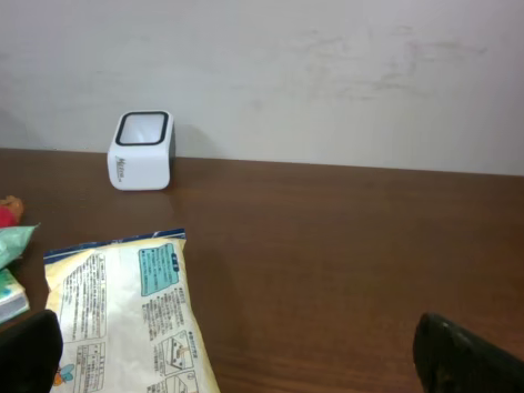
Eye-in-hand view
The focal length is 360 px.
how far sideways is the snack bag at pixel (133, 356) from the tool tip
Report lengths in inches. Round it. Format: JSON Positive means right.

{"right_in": -3}

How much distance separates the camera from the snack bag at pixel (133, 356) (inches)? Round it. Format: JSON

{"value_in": 10}

